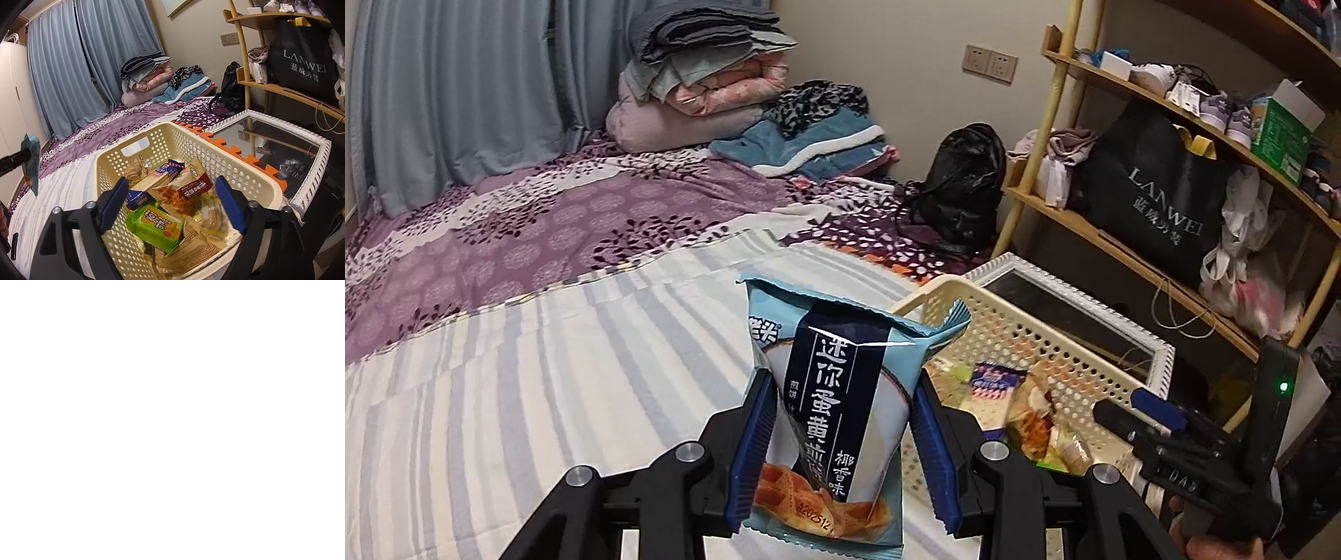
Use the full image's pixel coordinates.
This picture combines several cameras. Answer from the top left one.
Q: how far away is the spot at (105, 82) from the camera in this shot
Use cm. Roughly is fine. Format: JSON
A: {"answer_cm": 132}
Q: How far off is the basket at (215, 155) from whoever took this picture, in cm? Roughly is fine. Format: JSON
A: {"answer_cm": 19}
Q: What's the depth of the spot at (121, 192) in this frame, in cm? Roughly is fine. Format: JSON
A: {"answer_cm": 9}
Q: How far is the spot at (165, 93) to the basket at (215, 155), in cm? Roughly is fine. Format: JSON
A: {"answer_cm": 129}
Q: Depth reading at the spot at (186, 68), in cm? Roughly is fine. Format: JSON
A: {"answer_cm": 115}
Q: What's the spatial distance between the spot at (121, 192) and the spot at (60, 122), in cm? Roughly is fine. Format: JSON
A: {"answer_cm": 177}
